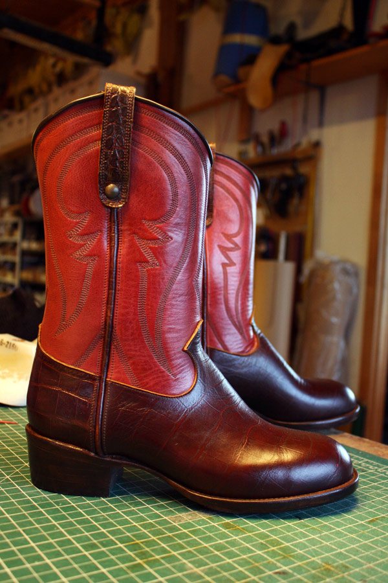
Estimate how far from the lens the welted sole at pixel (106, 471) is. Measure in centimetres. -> 82.9
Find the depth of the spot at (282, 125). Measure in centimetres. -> 243.7
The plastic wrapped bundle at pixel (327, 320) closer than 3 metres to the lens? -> yes
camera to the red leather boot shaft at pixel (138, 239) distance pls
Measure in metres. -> 0.818
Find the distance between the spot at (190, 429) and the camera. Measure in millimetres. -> 818
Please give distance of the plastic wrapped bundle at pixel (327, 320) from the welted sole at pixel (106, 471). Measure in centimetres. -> 140.4
